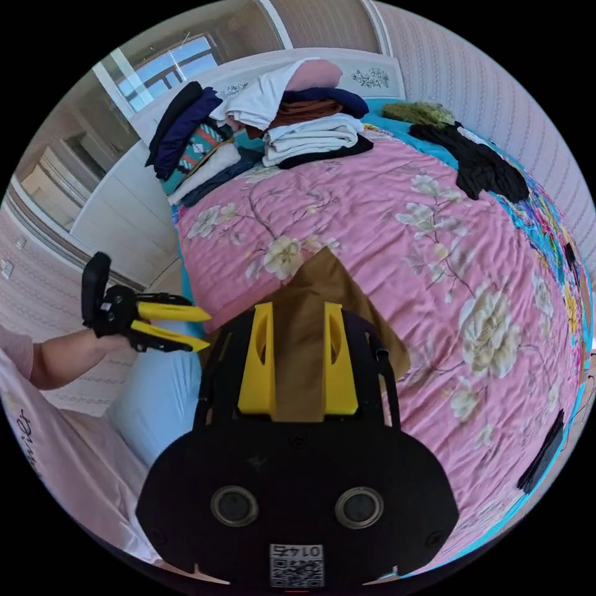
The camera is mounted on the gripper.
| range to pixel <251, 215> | 36 cm |
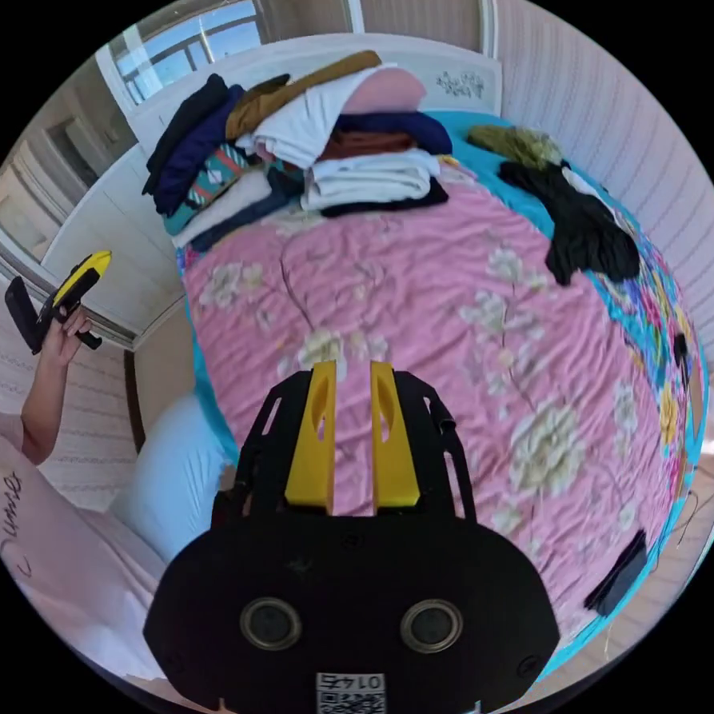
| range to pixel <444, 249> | 39 cm |
